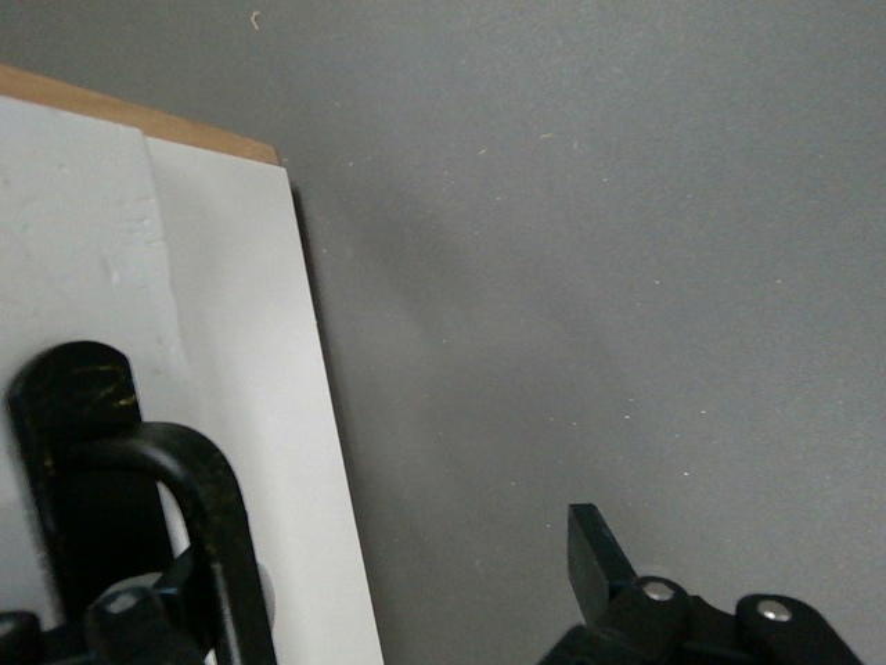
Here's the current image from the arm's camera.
- In the photo, does the handle at <209, 514> appear to the left of the hand?
- yep
- Should the arm shift up or down, in the image from its camera, to be aimed at the handle at <209, 514>?
- up
